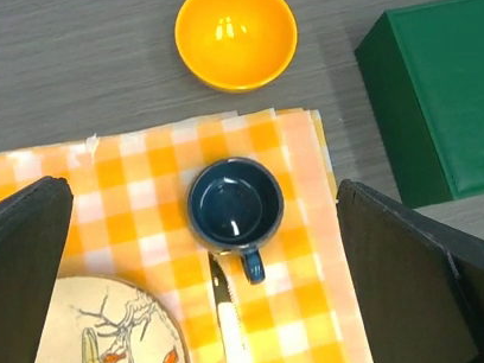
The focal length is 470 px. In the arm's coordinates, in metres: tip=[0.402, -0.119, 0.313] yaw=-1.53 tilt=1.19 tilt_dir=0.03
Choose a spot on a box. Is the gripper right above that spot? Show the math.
Box: at (477, 80)
Going straight down, the gripper lands at: (197, 250)
Error right in the picture ≈ 0.233 m
Error up in the picture ≈ 0.130 m
Picture right, in the arm's axes = (cos(yaw), sin(yaw)) = (cos(-1.53), sin(-1.53)) = (0.041, -0.999)
Picture up, in the arm's axes = (-sin(yaw), cos(yaw)) = (0.999, 0.041)
Move = error right × picture right + error up × picture up = 0.233 × (0.041, -0.999) + 0.130 × (0.999, 0.041) = (0.139, -0.227) m
Goal = tip + move = (0.402, -0.119) + (0.139, -0.227) = (0.541, -0.346) m
Length of the move = √(0.139² + (-0.227)²) = 0.266 m
Lined up (within 0.02 m)? 0.266 ≥ 0.02, so no
